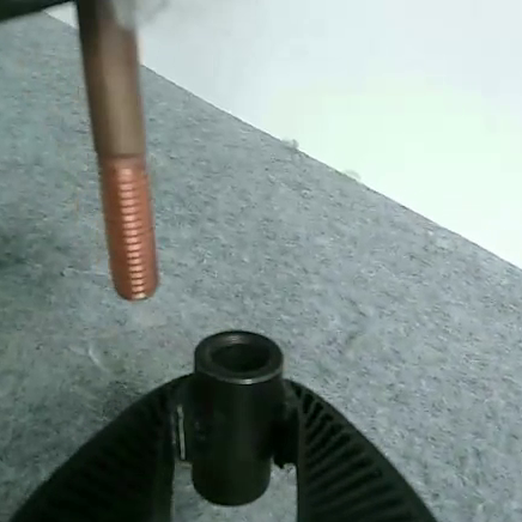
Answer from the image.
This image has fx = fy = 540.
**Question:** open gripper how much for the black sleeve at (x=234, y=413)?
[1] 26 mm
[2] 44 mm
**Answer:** 1

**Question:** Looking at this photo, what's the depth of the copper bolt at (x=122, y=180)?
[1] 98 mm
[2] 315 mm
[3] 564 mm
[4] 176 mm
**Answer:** 1

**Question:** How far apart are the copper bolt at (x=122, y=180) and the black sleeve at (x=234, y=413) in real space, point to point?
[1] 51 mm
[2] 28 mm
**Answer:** 1

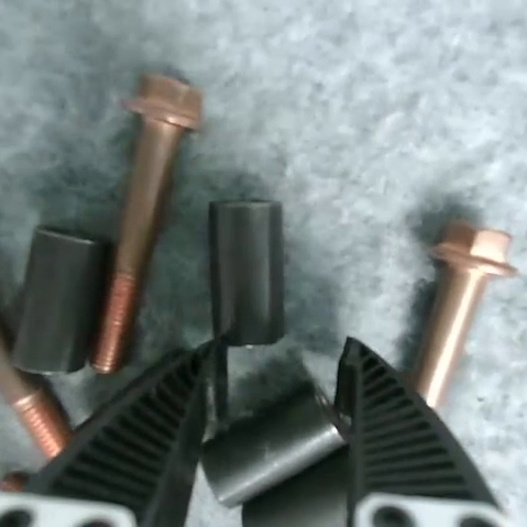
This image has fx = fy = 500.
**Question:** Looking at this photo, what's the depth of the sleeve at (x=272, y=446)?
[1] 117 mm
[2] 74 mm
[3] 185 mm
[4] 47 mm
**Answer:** 1

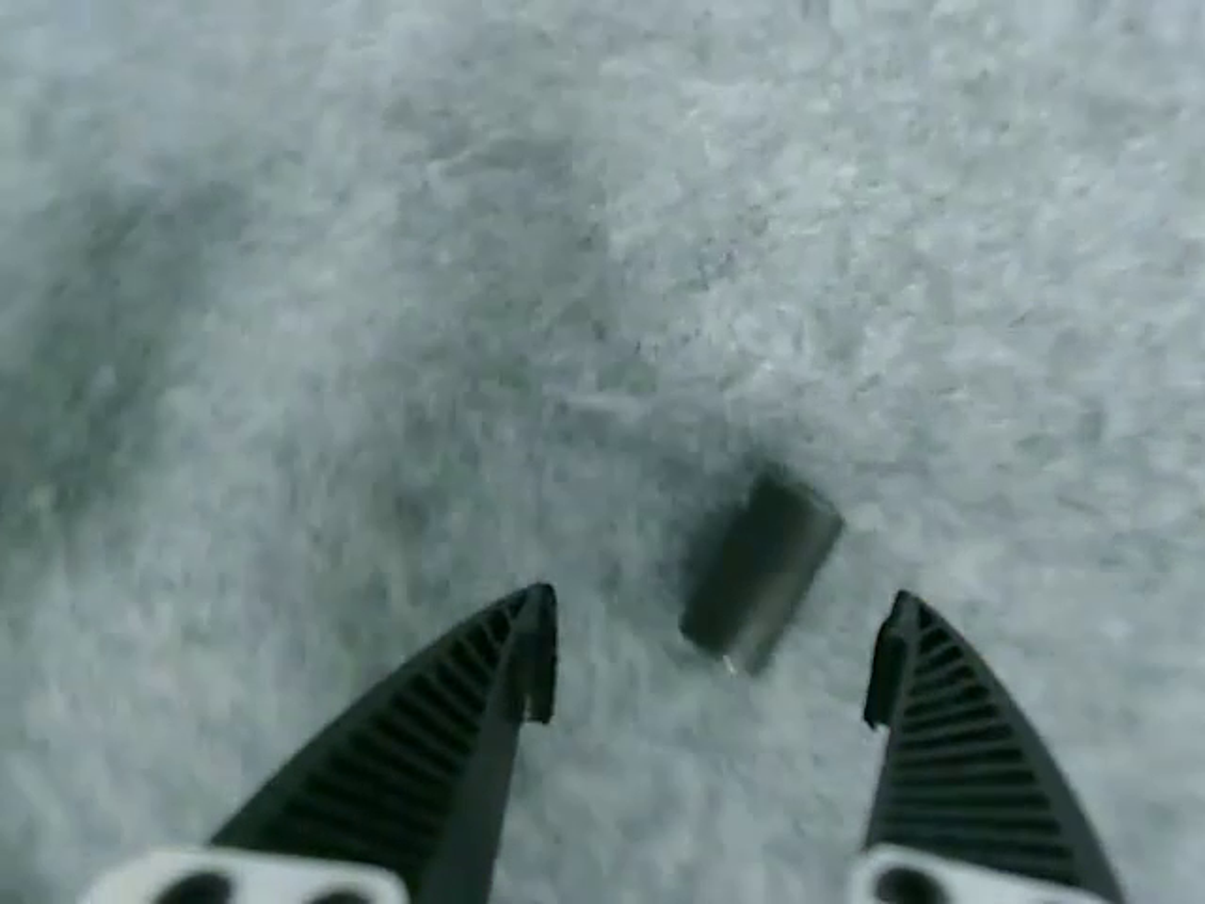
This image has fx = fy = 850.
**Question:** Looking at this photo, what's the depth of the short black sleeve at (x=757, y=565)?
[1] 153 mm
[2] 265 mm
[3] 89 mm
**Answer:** 1

